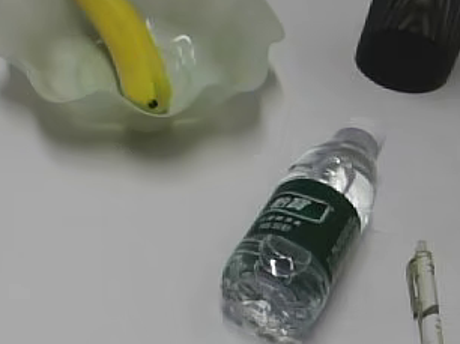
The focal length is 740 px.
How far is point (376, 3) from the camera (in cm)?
57.0
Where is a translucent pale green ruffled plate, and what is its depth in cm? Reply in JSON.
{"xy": [212, 23], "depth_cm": 59.3}
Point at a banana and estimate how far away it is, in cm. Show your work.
Position in the image: (139, 65)
Opposite edges: (101, 35), (137, 14)
Apparent size = sqrt((137 - 101)**2 + (35 - 14)**2) = 42 px
Actual size ~ 3.1 cm
Depth = focal length * actual size / apparent size = 740 * 3.1 / 42 = 54.6 cm
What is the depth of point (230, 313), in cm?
42.6
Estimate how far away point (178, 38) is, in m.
0.61
